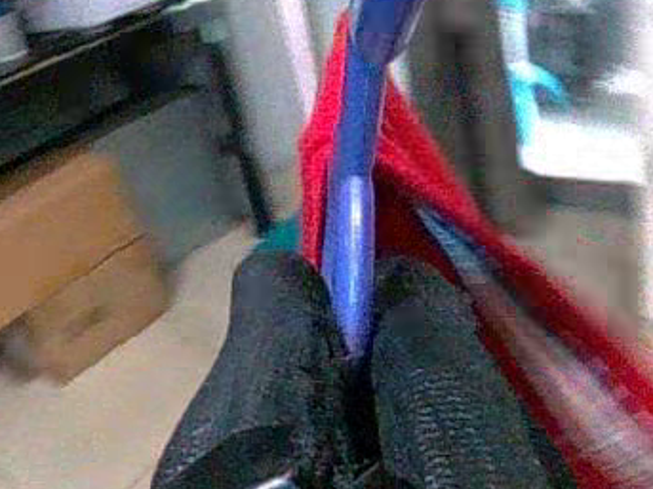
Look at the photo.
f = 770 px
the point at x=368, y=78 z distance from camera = 83 mm
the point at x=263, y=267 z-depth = 86 mm
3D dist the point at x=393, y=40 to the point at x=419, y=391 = 36 mm
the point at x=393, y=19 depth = 78 mm
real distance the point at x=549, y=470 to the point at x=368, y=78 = 43 mm
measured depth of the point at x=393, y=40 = 80 mm
